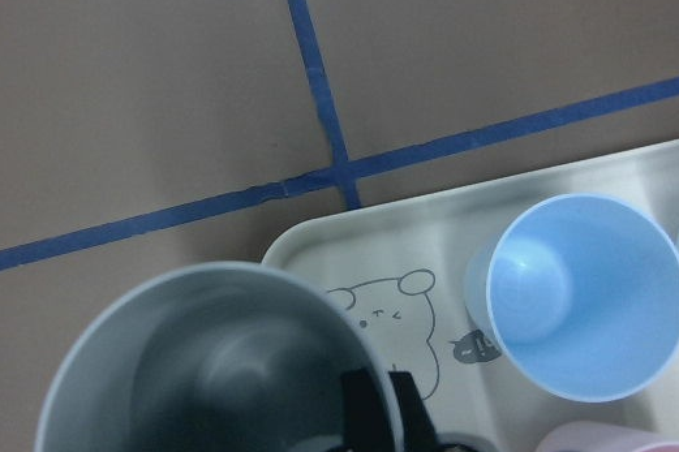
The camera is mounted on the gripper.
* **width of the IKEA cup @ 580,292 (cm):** 8
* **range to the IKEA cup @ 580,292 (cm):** 28
